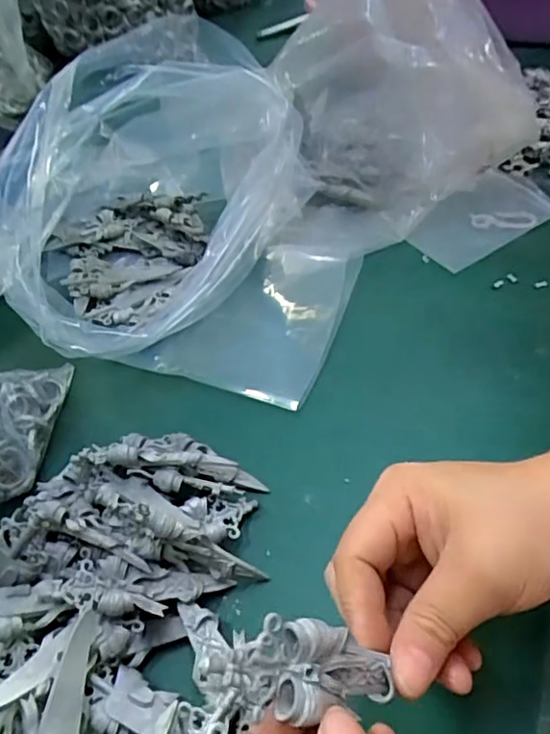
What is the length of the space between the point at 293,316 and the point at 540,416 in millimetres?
178

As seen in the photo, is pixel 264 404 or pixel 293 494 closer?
pixel 293 494

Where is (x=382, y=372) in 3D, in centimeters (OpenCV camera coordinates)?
(7.3, 0.4, 40.8)

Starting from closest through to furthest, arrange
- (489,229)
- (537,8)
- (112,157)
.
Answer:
(112,157)
(489,229)
(537,8)

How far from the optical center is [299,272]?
1.547ft

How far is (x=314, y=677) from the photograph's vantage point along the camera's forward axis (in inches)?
7.24

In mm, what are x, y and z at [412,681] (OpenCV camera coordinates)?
(48, 110, 205)

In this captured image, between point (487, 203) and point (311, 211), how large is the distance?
0.147 m

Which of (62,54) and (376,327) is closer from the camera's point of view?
(376,327)

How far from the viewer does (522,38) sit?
2.221 feet

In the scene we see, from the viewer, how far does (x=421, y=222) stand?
496 mm

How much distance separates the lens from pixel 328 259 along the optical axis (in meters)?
0.459

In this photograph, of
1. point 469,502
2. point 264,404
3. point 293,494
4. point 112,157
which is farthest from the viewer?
point 112,157

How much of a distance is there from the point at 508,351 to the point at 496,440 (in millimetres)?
74

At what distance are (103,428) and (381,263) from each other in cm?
25.3

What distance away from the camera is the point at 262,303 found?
455mm

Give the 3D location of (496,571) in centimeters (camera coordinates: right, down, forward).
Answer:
(7.9, 7.3, 21.2)

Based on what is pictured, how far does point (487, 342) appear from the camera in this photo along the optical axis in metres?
0.420

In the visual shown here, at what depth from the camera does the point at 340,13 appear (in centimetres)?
45.9

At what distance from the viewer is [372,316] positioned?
1.442 ft

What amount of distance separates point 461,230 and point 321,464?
9.92 inches

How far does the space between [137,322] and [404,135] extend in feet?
0.927

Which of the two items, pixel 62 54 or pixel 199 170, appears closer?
pixel 199 170
